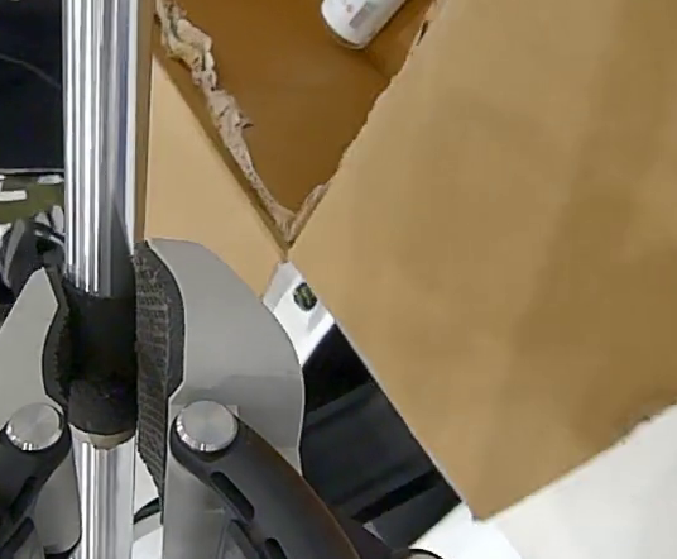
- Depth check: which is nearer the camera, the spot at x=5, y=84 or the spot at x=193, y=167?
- the spot at x=193, y=167
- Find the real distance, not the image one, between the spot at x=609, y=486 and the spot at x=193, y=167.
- 27.2 cm
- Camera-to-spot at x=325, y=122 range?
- 34.5 cm
